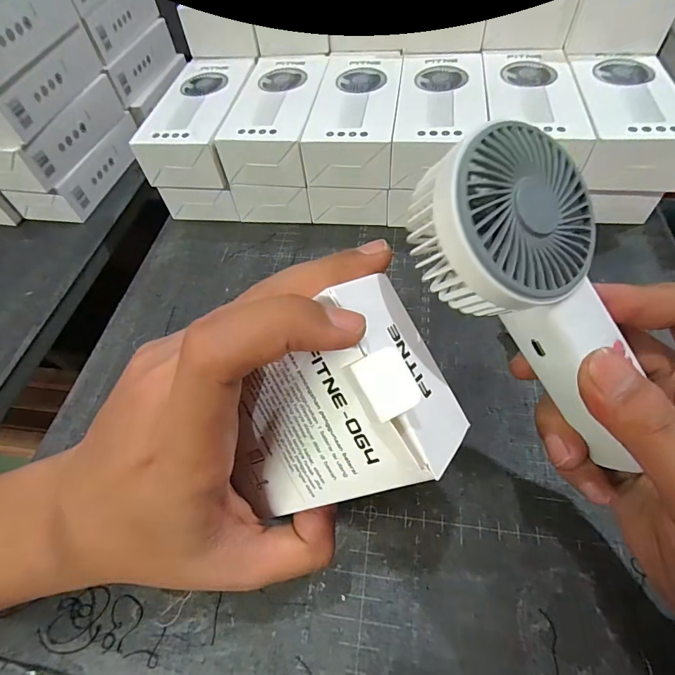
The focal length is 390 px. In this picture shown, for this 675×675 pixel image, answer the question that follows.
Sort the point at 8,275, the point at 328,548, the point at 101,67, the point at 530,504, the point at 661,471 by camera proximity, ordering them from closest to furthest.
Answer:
the point at 661,471
the point at 328,548
the point at 530,504
the point at 8,275
the point at 101,67

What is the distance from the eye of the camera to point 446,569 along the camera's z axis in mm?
207

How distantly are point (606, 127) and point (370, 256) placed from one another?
0.24 m

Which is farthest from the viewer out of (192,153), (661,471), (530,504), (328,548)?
(192,153)

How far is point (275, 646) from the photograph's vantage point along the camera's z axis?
0.638ft

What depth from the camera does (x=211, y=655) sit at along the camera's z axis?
0.20m

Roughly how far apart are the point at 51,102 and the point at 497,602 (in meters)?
0.50

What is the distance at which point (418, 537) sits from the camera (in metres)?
0.22

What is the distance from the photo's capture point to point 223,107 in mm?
332

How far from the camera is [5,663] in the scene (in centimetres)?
20.0

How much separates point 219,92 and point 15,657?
0.41 meters

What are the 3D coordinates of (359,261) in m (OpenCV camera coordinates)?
(0.008, -0.028, 0.148)

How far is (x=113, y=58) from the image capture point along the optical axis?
1.368 feet

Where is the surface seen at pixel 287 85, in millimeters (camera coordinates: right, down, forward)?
(-44, -221, 347)

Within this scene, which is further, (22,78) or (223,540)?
(22,78)

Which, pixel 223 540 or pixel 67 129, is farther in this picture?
pixel 67 129

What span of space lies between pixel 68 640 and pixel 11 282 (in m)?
0.30

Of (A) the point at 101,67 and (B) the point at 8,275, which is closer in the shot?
(B) the point at 8,275

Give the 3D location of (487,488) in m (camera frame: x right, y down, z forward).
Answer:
(0.086, 0.087, 0.227)

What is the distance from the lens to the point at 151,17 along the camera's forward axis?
469mm

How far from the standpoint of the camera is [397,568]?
0.21 meters

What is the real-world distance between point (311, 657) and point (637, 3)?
49.3 cm
